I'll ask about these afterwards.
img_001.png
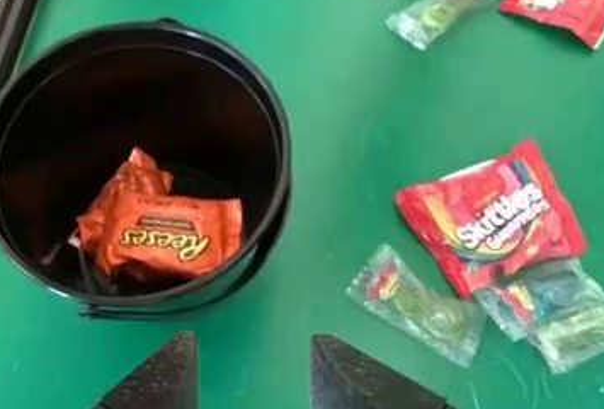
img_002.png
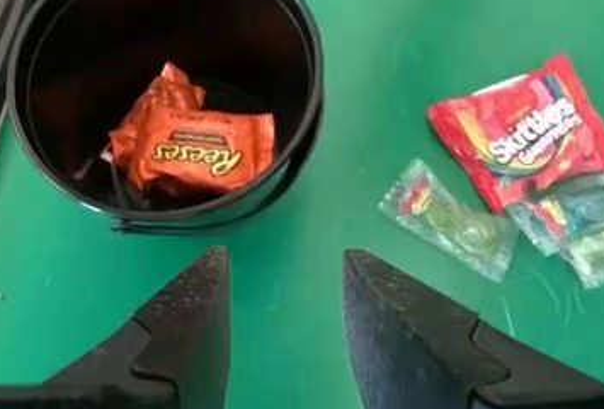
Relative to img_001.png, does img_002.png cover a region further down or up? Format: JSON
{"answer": "down"}
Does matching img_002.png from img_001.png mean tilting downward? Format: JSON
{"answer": "yes"}
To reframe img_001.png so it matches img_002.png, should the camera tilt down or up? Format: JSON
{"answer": "down"}
